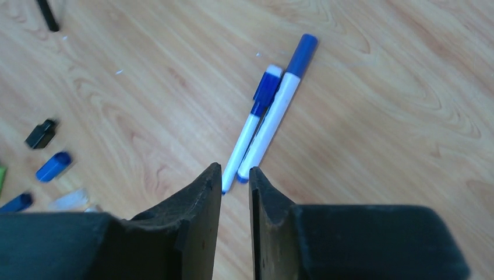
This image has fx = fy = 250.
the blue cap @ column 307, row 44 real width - 0.014 m
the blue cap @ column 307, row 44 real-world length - 0.029 m
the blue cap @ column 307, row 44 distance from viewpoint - 0.177 m
